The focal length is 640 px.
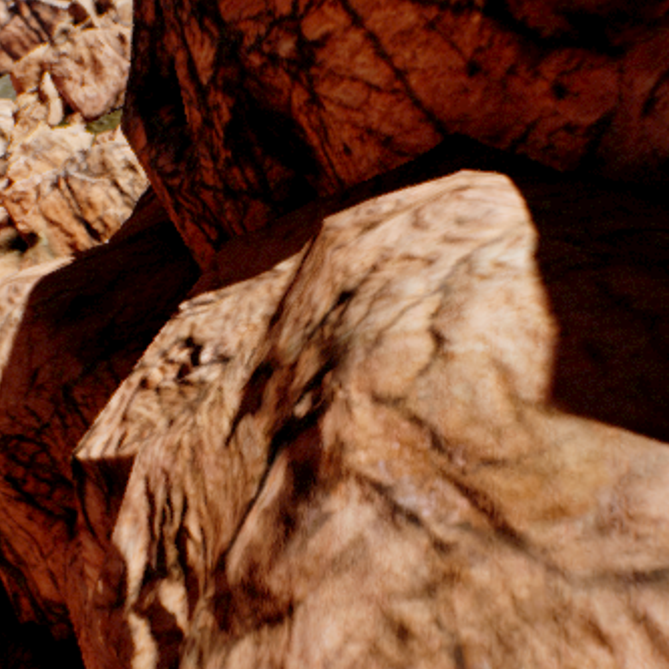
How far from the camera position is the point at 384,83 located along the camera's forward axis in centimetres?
908

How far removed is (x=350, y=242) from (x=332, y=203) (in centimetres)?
247

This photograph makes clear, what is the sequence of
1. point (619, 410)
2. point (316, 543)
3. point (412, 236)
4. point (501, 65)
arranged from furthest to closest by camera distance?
point (501, 65) → point (412, 236) → point (316, 543) → point (619, 410)

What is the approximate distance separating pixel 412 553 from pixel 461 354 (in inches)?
66.1

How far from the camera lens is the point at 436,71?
8.69 meters

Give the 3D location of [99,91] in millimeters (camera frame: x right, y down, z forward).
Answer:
(-20055, -20563, 54845)

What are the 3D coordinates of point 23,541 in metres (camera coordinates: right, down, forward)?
(-9.20, 6.14, 18.44)

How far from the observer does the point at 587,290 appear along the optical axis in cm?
526

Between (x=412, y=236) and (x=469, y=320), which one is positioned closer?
(x=469, y=320)

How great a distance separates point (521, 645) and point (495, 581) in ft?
1.40

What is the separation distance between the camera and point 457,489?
4835 mm

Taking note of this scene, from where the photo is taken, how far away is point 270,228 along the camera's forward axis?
36.8 ft

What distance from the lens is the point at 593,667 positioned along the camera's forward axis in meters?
3.84

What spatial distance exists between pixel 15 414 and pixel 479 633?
49.9ft

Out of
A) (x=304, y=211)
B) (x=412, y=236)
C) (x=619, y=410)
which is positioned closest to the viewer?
(x=619, y=410)

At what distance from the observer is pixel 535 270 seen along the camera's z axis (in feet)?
18.7

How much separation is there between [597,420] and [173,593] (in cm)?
444

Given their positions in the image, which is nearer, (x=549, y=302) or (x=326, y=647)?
(x=326, y=647)

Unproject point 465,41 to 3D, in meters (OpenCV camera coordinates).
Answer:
(1.65, -3.70, 8.38)

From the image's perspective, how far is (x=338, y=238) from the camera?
27.3ft

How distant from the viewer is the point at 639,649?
3785mm

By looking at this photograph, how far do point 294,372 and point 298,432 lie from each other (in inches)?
34.9
